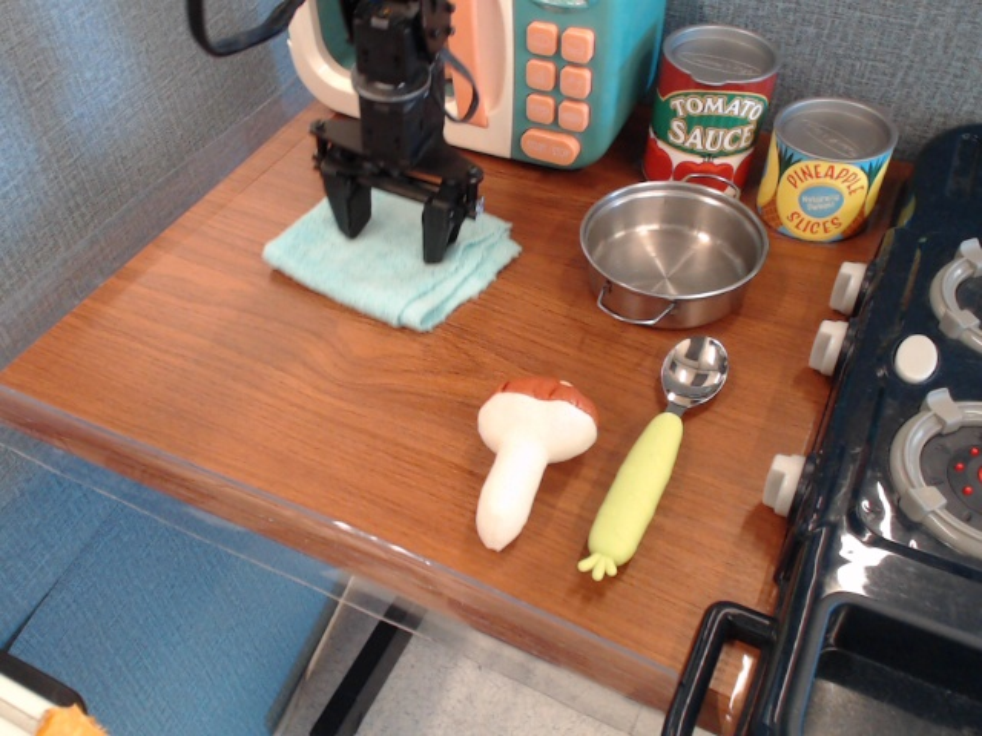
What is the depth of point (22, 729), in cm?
25.9
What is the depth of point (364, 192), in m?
0.55
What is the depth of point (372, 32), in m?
0.45
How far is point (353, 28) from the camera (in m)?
0.46
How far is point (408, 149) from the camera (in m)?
0.49
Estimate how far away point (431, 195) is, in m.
0.51
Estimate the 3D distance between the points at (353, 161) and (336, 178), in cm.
1.6
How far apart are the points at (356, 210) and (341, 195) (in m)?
0.02
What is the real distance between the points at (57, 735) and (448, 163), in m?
0.34
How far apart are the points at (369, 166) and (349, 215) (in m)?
0.03
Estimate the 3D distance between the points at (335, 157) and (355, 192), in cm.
2.8
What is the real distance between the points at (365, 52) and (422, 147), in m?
0.07
